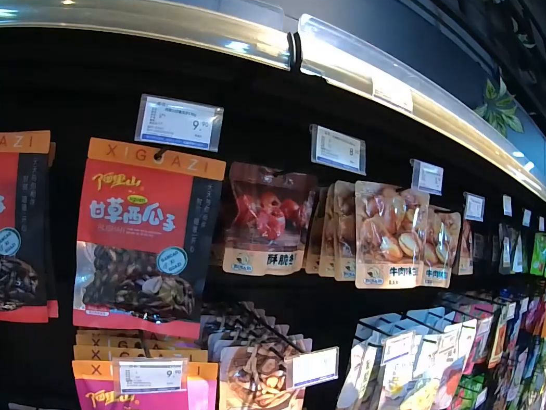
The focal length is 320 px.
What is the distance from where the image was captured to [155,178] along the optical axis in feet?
1.22

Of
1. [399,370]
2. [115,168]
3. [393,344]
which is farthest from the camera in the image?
[399,370]

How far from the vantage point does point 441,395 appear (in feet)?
2.08

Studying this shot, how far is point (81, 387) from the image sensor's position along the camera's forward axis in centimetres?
29.6

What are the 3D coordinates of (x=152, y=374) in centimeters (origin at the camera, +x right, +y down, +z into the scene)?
(-12.0, 16.9, 27.3)

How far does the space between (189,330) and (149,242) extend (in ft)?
0.43

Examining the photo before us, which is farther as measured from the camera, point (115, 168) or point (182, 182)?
point (182, 182)

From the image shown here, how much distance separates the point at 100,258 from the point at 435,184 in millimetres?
481

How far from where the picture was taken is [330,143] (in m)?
0.35

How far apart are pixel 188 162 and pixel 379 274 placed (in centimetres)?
31.1

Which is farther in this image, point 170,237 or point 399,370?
point 399,370

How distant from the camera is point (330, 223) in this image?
52.7cm

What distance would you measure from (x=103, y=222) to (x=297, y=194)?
286mm

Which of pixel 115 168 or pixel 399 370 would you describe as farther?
pixel 399 370

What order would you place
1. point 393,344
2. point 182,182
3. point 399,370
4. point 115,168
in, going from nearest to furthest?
point 115,168, point 182,182, point 393,344, point 399,370

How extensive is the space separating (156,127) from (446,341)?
59.5 centimetres

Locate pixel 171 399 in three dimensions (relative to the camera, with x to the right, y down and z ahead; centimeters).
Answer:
(-12.4, 24.1, 33.2)

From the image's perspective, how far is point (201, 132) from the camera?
0.940 ft

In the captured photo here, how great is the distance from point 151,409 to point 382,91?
1.517 feet

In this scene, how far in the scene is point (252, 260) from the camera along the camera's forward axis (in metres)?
0.45

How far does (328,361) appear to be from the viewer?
36.8 centimetres

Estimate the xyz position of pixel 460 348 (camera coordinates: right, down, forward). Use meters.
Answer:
(0.496, 0.360, 0.667)

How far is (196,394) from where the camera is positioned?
34.8 centimetres
